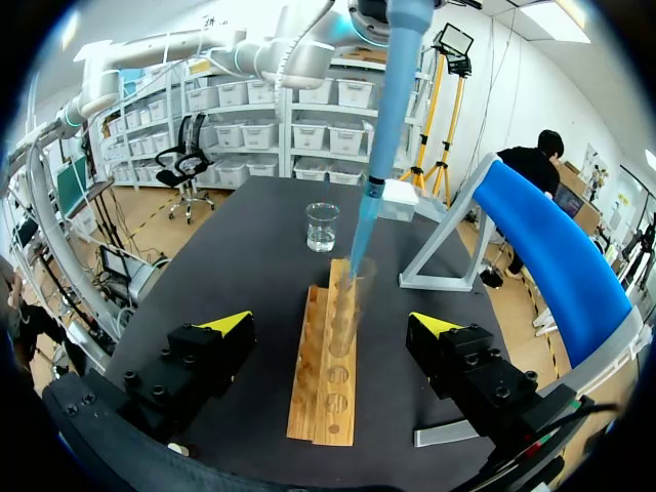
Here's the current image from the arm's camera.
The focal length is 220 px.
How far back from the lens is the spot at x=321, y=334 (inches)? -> 11.3 in or so.
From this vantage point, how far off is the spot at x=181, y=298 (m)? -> 0.312 m.
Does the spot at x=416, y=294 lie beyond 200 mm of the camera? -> Yes
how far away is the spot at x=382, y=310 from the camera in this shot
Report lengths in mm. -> About 343 mm.
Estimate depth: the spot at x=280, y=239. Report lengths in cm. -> It's roughly 46.9 cm from the lens.
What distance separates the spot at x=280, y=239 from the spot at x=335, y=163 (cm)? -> Approximately 180.8 cm.
